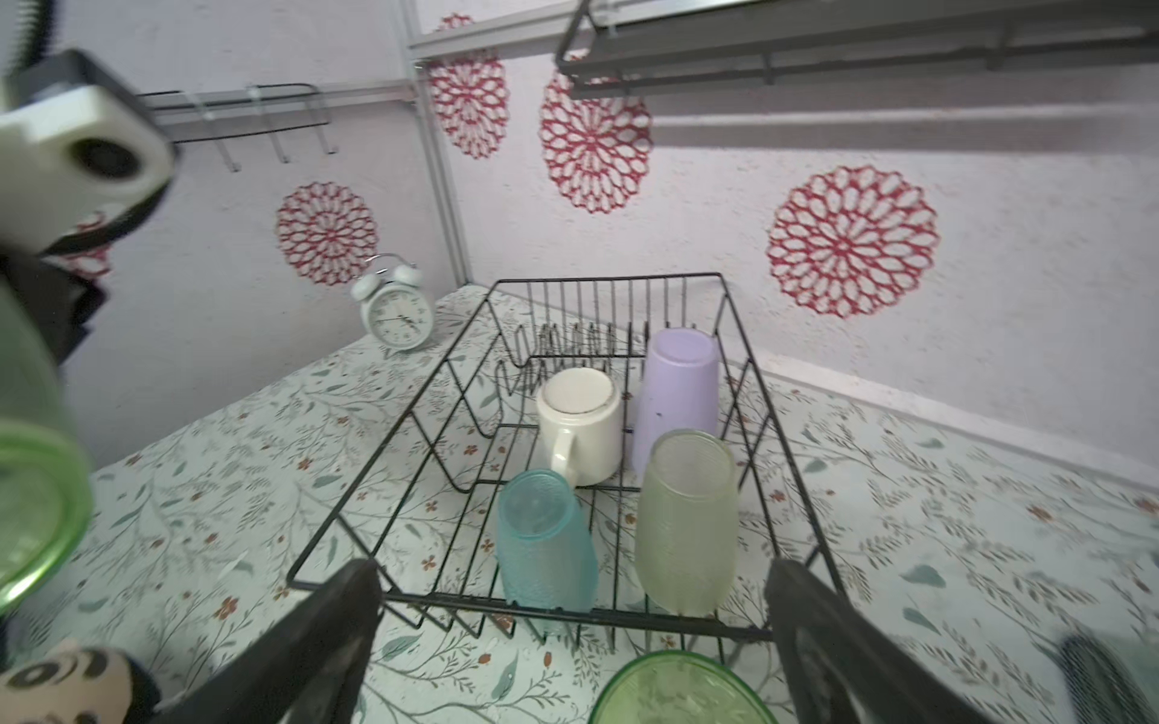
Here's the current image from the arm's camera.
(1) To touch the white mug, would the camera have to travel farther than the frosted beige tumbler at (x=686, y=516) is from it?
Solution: yes
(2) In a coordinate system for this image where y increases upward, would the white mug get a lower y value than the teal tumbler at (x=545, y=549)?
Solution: no
